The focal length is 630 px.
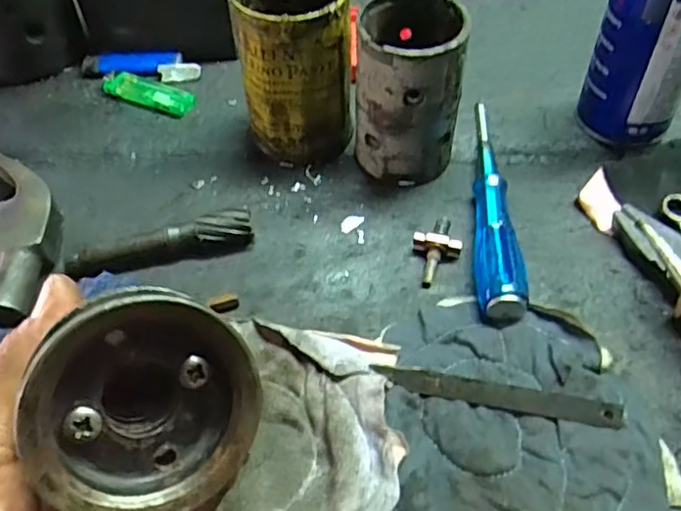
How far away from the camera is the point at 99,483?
204 millimetres

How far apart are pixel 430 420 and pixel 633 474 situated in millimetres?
96

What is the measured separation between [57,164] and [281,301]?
21.6 cm

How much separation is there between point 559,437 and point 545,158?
0.717 feet

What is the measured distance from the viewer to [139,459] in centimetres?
21.1

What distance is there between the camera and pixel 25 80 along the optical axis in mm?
521

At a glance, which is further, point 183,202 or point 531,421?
point 183,202

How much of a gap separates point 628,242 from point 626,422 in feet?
0.396

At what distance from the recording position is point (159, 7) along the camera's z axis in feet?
1.653

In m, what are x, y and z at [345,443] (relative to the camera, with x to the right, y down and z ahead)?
(0.003, 0.090, 0.305)

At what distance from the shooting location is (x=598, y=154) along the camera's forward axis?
453 mm

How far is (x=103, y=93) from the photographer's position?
0.512m

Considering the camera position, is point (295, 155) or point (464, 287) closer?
point (464, 287)

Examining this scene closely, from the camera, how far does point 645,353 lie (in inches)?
13.53

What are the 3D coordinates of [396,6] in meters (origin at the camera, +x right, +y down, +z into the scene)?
(0.035, -0.156, 0.395)

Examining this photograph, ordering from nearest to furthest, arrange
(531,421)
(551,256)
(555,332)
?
(531,421) → (555,332) → (551,256)

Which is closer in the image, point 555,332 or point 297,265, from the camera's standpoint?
point 555,332

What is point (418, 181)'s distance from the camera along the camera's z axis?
1.424 feet

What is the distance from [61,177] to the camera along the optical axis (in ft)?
1.501

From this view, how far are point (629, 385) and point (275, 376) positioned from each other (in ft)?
0.605

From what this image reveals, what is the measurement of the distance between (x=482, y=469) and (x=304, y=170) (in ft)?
0.774

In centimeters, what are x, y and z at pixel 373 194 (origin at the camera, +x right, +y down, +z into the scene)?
(2.2, -4.2, 43.4)

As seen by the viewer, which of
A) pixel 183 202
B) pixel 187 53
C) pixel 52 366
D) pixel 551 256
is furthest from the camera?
pixel 187 53
